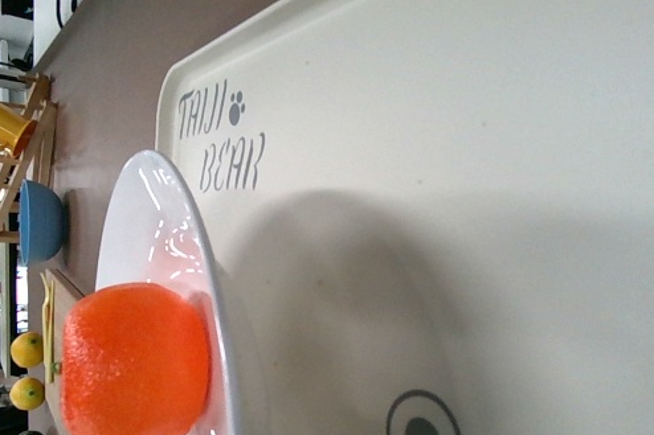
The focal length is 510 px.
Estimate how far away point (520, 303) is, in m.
0.140
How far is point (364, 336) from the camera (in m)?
0.196
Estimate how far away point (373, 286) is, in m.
0.191
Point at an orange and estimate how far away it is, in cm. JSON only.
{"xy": [134, 337], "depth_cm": 20.1}
